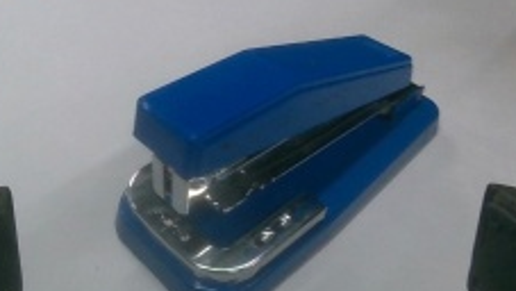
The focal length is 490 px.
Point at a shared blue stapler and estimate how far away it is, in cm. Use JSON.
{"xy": [278, 135], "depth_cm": 13.8}
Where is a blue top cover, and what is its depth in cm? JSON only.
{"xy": [278, 89], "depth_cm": 13.2}
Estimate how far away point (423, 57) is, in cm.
24.3
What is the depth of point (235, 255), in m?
0.143
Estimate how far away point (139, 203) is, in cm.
15.5
